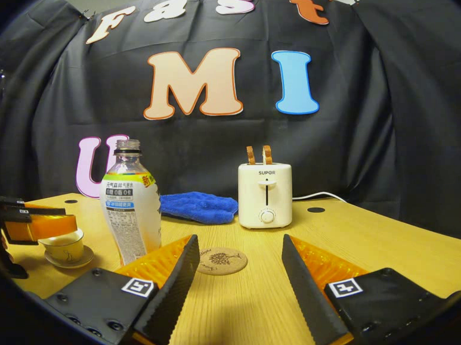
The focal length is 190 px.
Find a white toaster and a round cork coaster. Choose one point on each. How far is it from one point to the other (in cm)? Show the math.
White toaster: pixel (264, 178), depth: about 50.0 cm
Round cork coaster: pixel (222, 260), depth: about 31.6 cm
Gap in the image plane: about 18.5 cm
Depth gap = 50.0 - 31.6 = 18.4 cm
Total distance = sqrt(gap in the image plane^2 + depth gap^2) = sqrt(18.5^2 + 18.4^2) = 26.1 cm
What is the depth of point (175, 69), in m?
0.79
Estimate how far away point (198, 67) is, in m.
0.80
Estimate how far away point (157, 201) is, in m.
0.22
